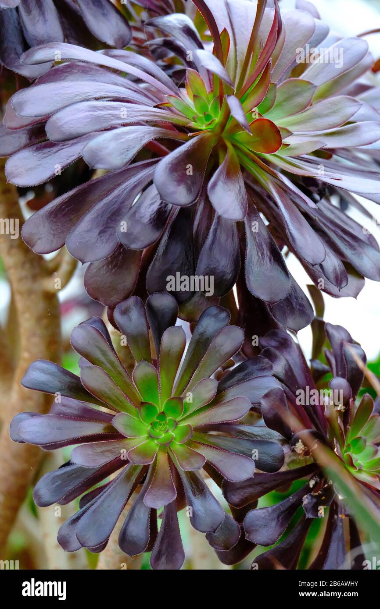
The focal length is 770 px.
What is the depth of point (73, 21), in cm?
54.0
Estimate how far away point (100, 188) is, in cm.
45.9
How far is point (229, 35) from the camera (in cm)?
48.4
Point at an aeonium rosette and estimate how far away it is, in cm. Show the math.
Position in the image: (150, 430)
Opposite edges: (96, 552), (209, 308)
Size in the image = sqrt((209 - 96)^2 + (552 - 308)^2) = 269 px
True size: about 16.0 cm
Depth = focal length * true size / size in the image = 770 * 16.0 / 269 = 45.8 cm
